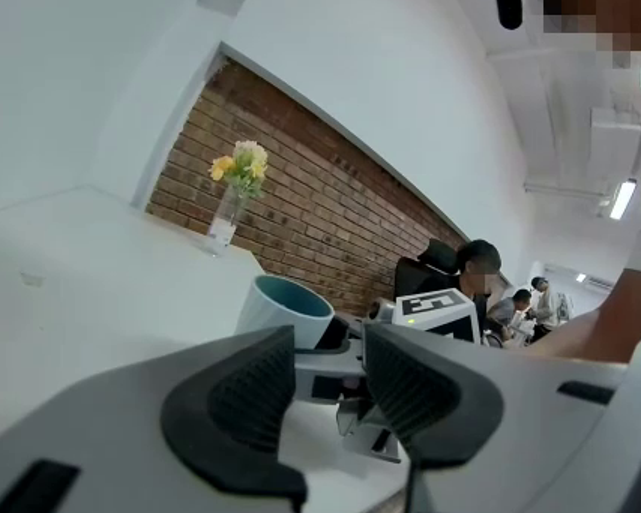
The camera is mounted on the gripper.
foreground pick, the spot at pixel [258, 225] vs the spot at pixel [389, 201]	the spot at pixel [258, 225]
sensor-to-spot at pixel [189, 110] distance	0.71 m
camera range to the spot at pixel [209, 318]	0.33 m
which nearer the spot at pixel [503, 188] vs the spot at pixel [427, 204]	the spot at pixel [427, 204]
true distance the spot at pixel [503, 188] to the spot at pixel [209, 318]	2.99 m
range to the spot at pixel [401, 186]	1.40 m
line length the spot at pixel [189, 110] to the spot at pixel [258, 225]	0.57 m
